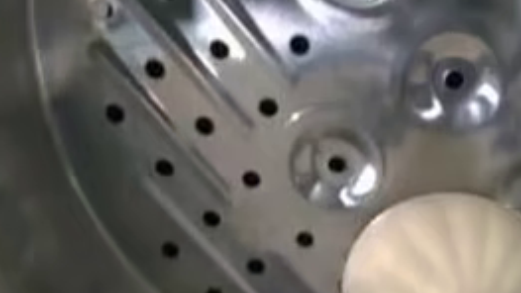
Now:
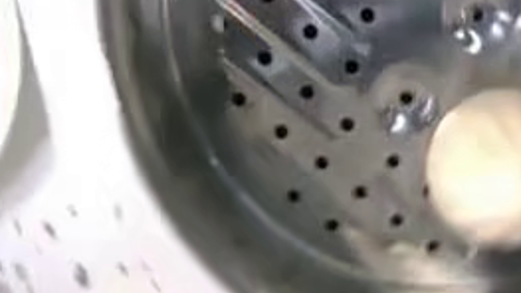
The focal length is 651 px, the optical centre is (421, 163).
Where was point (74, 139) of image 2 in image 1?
out of view
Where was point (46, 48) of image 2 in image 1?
out of view
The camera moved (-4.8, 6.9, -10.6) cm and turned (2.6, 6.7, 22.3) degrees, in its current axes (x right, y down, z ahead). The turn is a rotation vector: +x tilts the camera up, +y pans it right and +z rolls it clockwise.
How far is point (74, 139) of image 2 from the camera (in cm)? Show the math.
Same point in image 1: out of view, so can't triangulate
Depth by eye ~ 43.4 cm
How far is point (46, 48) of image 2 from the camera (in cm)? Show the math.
Same point in image 1: out of view, so can't triangulate
Depth by eye ~ 41.3 cm
